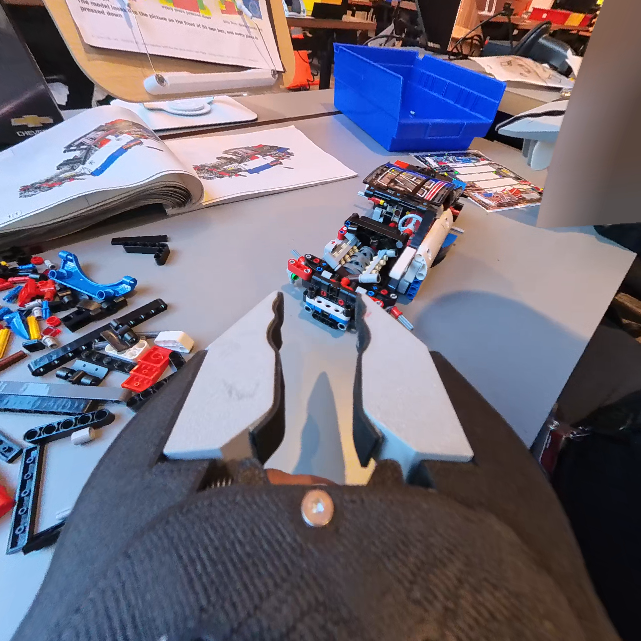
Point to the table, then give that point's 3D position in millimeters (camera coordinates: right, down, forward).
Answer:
(485, 329), at (147, 8, 238)

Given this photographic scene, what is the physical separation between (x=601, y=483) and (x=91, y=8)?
649mm

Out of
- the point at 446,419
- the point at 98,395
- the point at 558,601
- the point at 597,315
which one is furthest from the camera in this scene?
the point at 597,315

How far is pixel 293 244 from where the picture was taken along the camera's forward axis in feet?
0.941

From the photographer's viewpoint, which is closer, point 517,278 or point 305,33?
point 517,278

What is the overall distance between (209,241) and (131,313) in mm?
110

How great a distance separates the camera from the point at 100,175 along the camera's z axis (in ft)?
0.877

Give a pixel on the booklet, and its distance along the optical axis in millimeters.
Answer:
(139, 167), 268 millimeters

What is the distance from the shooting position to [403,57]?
0.610 m

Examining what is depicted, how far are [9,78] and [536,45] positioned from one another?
3.431ft

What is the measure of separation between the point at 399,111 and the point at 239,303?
1.380ft

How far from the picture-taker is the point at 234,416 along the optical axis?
0.071m

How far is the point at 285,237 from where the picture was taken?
293 millimetres

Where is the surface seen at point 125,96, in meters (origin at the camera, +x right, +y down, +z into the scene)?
(-0.250, -0.287, 0.344)

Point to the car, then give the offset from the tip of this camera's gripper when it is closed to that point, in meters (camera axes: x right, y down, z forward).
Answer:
[378,249], offset (0.052, -0.048, 0.087)

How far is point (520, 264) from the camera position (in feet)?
1.005

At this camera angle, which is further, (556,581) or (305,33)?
(305,33)

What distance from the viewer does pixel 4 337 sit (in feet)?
0.596

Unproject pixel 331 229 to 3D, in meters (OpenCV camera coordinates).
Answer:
(0.012, -0.105, 0.311)

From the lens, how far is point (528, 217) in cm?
37.9
